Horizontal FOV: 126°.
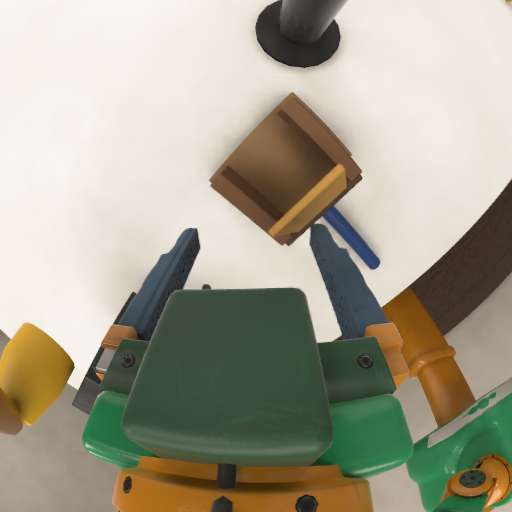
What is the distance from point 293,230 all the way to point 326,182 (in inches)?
2.46

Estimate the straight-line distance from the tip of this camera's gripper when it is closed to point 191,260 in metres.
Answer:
0.048

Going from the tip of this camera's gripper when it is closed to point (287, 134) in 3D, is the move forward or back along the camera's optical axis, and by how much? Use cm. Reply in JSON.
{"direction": "forward", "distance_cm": 6.1}

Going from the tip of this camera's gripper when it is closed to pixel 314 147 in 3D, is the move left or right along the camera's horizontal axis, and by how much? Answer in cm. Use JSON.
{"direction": "right", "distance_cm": 5.8}

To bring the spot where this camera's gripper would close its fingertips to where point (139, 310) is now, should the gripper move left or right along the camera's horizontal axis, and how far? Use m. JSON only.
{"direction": "left", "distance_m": 0.048}

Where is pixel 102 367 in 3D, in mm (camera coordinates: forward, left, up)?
(62, 53, -38)

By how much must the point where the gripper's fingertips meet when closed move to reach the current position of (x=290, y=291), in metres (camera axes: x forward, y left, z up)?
(-0.119, -0.009, -0.022)

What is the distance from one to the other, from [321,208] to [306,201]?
64 mm

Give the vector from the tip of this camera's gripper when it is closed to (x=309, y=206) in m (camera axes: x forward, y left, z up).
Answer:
(-0.021, -0.036, 0.018)

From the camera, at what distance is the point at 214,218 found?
307 mm

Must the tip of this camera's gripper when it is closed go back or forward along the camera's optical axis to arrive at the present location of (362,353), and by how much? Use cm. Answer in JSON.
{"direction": "back", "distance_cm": 11.1}

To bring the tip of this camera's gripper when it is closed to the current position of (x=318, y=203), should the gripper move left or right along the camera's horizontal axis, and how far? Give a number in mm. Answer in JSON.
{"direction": "right", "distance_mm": 47}

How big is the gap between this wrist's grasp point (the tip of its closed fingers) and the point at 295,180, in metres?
0.123

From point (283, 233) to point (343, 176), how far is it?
0.191ft

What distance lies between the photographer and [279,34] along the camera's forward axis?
0.571ft

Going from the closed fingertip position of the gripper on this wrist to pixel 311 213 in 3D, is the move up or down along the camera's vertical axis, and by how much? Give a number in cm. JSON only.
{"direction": "up", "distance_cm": 1.9}

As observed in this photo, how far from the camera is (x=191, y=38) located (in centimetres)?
18.4

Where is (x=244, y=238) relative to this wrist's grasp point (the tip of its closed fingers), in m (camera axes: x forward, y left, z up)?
(0.154, 0.015, 0.010)

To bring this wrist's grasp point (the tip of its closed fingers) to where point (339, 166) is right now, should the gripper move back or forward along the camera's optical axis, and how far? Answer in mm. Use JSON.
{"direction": "back", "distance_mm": 40}

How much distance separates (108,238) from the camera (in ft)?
1.059
